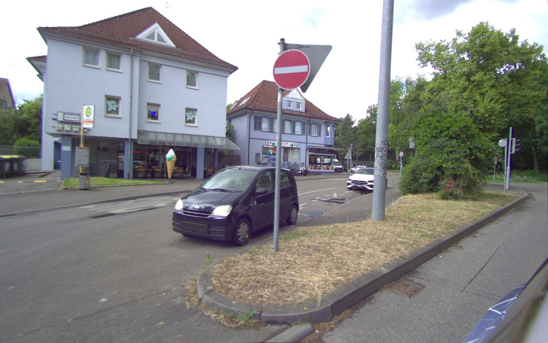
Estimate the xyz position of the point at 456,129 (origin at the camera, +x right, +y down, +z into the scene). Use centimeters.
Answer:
(775, -156, 1180)

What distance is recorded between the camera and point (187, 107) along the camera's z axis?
22.3 m

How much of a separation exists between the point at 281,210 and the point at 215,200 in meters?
2.08

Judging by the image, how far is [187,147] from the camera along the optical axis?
83.0 feet

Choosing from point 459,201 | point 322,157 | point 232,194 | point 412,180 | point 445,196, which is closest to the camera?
point 232,194

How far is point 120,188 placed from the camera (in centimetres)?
1340

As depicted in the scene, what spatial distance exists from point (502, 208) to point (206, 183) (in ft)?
31.6

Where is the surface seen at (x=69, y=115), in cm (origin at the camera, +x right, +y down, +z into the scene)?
(-1247, -316, 1763)

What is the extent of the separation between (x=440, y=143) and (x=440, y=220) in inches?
249

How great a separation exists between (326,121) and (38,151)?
3208 cm

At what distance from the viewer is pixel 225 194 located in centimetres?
533

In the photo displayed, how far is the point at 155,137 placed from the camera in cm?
2097

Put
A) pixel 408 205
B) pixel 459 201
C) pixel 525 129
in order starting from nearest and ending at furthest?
pixel 408 205, pixel 459 201, pixel 525 129

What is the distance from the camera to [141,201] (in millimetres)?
10936

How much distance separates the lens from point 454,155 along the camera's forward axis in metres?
11.3

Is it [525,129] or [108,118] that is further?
[525,129]

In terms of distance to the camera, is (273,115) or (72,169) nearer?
(72,169)

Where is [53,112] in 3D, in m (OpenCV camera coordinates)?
(-13.32, -3.28, 17.39)

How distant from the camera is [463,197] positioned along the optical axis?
11090mm

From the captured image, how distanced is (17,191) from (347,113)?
66.2 metres

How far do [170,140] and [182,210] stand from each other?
17117 mm

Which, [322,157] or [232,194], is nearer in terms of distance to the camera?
[232,194]

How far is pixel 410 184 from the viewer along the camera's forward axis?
13198mm
